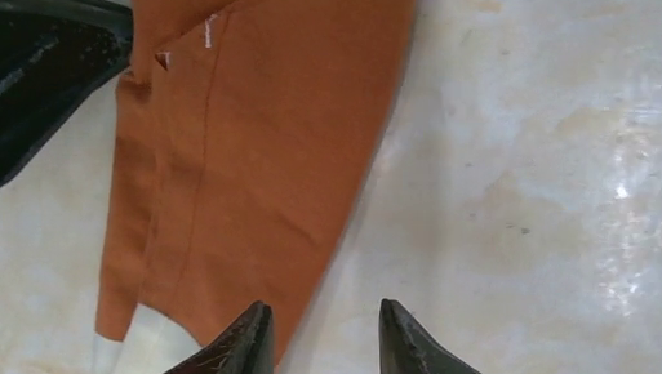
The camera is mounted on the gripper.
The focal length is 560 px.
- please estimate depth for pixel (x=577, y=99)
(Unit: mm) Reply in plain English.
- Roughly 178 mm.
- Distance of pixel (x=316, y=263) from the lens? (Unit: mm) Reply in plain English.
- 208 mm.
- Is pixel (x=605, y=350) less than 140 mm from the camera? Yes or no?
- No
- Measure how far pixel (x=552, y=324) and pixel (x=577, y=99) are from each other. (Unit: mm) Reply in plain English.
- About 77 mm.
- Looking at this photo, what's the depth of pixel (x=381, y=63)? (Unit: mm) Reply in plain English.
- Roughly 185 mm from the viewpoint.
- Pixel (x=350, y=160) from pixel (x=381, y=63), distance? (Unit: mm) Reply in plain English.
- Approximately 34 mm.
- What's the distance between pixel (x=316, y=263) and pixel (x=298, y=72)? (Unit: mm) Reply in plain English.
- Roughly 69 mm.
